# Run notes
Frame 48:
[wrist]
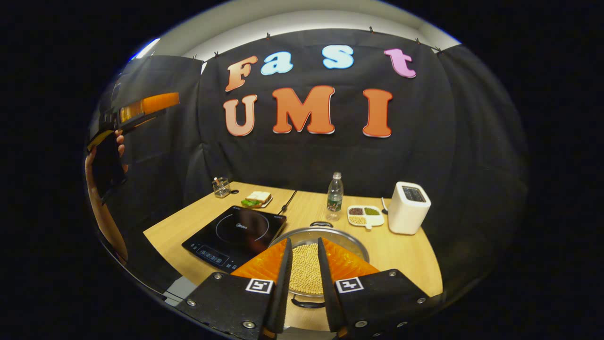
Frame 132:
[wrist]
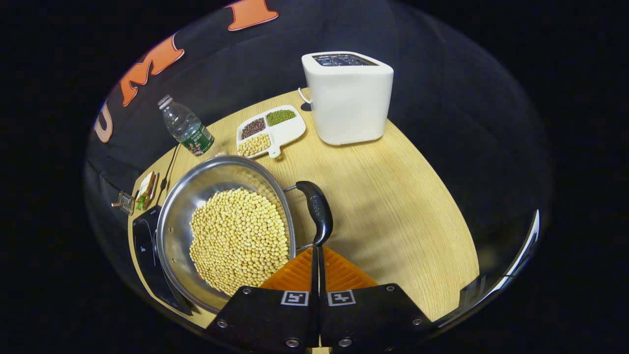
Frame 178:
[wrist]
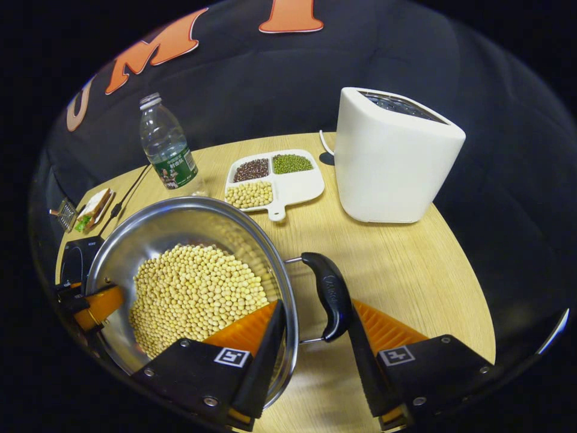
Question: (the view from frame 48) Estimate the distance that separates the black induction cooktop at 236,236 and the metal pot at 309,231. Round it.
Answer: 21 centimeters.

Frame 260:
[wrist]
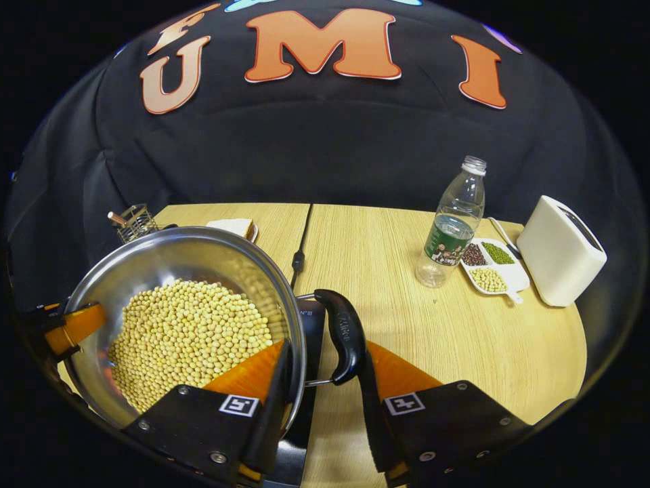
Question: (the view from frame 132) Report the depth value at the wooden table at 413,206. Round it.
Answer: 19 centimeters.

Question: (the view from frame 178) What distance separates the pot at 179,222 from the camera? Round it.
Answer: 20 centimeters.

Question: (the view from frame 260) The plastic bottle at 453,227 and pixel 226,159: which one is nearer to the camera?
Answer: The plastic bottle at 453,227.

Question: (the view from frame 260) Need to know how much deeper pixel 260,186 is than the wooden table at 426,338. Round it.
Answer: 32 centimeters.

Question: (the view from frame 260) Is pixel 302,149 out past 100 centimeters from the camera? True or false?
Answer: False.

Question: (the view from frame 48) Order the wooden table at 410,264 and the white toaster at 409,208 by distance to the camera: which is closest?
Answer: The wooden table.

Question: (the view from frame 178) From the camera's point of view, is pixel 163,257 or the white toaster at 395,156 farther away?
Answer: Pixel 163,257.

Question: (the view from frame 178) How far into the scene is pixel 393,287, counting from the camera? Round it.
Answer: 17 centimeters.

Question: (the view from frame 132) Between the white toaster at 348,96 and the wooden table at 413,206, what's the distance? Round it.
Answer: 19 centimeters.

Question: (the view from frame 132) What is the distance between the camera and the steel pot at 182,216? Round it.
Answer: 21 centimeters.

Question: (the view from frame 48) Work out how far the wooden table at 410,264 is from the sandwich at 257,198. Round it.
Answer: 65 centimeters.

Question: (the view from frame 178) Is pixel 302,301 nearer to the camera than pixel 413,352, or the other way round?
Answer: Pixel 413,352.

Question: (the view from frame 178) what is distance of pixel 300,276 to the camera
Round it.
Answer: 19 centimeters.

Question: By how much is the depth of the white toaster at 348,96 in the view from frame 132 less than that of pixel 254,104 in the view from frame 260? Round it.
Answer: 22 centimeters.

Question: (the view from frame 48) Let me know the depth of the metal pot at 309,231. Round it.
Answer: 38 centimeters.

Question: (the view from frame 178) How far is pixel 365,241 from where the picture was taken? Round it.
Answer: 21 centimeters.

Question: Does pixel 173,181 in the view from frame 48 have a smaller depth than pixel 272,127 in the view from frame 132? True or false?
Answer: False.

